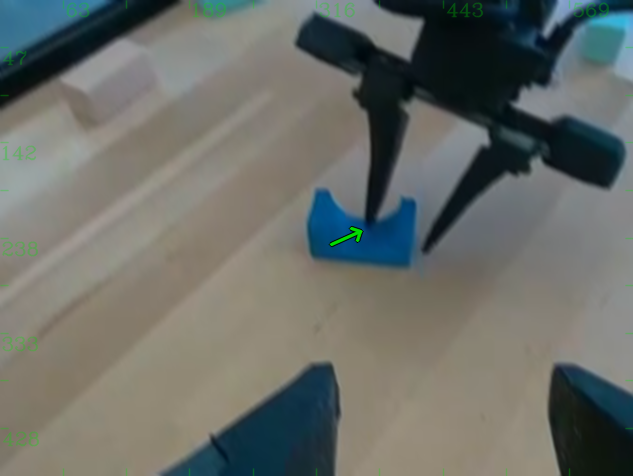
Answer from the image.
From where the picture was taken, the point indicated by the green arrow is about fourteen inches away.
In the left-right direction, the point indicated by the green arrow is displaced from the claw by one inch left.
